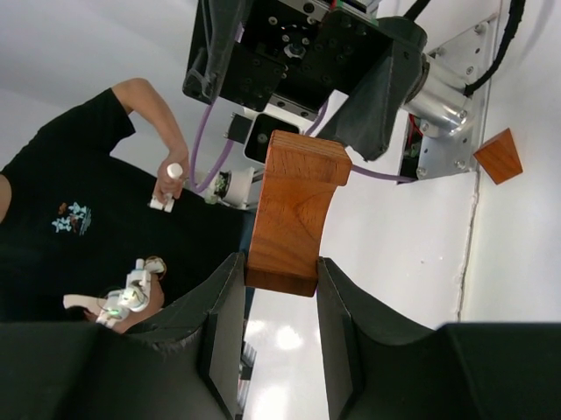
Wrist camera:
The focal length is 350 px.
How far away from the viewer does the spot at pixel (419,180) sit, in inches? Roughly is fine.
around 18 inches
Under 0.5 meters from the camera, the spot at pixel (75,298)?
no
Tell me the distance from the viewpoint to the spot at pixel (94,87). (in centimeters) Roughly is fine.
around 158 centimeters
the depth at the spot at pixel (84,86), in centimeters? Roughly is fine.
around 158 centimeters
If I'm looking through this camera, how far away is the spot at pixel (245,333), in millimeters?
around 897 millimeters
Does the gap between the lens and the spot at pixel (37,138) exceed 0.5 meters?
yes
